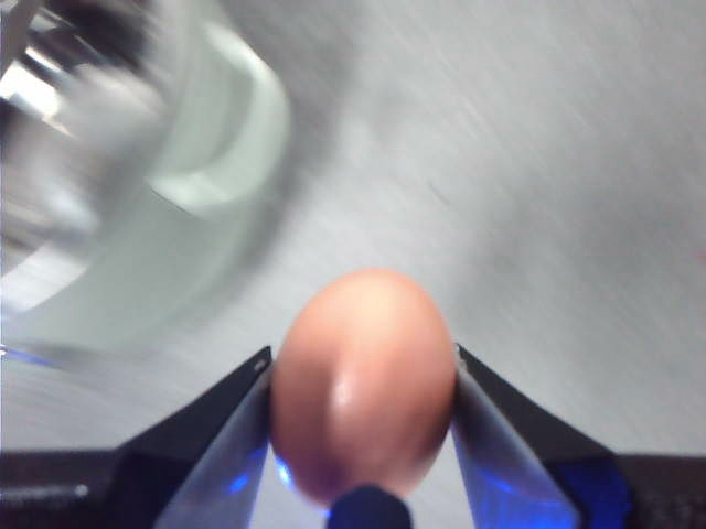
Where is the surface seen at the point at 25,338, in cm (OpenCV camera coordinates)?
(-14.8, 3.3, 22.0)

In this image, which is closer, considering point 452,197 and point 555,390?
point 555,390

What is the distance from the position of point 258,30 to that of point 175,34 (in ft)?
0.56

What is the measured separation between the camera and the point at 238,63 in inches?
8.56

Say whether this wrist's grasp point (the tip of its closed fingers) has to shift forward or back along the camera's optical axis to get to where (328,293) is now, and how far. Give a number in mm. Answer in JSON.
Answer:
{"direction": "back", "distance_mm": 19}

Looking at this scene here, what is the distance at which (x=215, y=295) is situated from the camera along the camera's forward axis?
0.32 meters

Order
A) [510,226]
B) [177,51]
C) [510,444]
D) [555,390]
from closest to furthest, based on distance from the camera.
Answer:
[510,444]
[177,51]
[555,390]
[510,226]

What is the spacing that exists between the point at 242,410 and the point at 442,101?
11.01 inches

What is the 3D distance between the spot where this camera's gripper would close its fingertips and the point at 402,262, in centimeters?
18.2

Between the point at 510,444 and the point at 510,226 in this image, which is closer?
the point at 510,444

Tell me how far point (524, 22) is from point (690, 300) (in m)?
0.20

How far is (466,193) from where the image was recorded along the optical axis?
1.034 ft

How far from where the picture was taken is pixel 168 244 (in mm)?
225

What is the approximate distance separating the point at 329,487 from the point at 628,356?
0.813ft

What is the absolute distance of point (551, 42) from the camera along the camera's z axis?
0.33m

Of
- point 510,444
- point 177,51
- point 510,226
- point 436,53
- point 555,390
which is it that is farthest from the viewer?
point 436,53

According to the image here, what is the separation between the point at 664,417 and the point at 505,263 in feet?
0.39

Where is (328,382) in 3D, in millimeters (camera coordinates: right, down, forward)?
(-7, 24, 97)

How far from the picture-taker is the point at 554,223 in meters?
0.30

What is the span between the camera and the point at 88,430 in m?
0.32

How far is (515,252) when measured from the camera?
0.30 metres

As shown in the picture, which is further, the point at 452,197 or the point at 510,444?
the point at 452,197

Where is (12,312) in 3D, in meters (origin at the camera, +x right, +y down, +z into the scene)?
(-0.137, 0.019, 0.196)

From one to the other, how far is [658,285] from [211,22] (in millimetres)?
275

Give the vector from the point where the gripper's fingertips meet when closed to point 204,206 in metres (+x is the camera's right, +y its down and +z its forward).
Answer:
(-0.071, -0.051, 0.091)

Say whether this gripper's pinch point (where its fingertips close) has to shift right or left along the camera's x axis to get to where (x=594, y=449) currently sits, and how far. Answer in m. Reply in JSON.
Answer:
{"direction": "right", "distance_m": 0.038}

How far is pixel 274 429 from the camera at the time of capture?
10.6 centimetres
